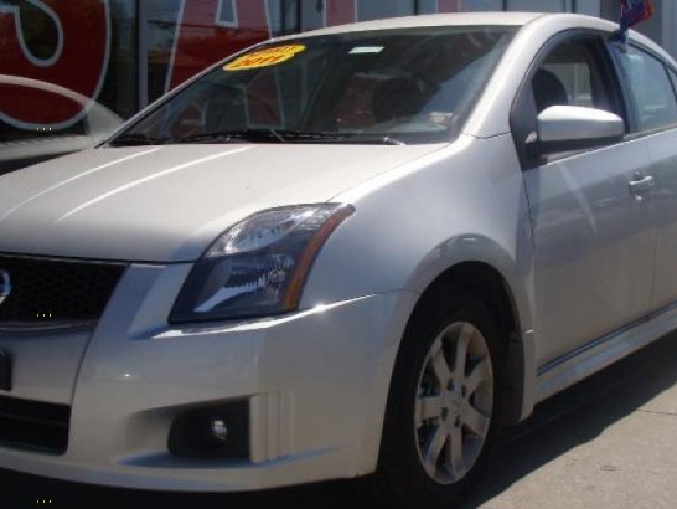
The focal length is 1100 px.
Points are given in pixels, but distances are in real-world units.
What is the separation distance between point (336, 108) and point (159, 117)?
0.95 metres

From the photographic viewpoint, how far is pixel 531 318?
3.96m

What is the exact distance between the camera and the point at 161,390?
118 inches

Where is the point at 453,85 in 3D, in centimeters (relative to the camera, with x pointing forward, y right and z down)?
(418, 43, -64)

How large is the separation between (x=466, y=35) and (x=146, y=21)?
3.89m

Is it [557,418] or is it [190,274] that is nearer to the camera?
[190,274]

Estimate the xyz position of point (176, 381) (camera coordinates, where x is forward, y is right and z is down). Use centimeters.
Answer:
(299, -44, 35)

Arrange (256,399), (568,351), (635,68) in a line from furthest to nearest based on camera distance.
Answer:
1. (635,68)
2. (568,351)
3. (256,399)

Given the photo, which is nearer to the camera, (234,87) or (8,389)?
(8,389)

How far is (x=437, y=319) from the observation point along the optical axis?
349 cm

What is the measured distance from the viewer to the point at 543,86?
15.1 feet

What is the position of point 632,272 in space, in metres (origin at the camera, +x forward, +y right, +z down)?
(4.73, 1.25, 0.08)

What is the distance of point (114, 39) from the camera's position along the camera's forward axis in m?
7.62

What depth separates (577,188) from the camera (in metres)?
4.32

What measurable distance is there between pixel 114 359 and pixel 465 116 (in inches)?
65.0

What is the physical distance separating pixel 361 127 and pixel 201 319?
1.35 meters

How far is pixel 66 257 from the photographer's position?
319cm

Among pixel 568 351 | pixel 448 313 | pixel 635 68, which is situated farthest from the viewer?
pixel 635 68

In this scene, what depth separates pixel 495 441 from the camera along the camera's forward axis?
3.92 meters

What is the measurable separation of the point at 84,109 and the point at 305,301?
473 centimetres

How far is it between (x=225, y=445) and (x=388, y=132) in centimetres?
144

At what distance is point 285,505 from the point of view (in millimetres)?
3834

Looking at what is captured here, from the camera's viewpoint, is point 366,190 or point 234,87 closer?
point 366,190
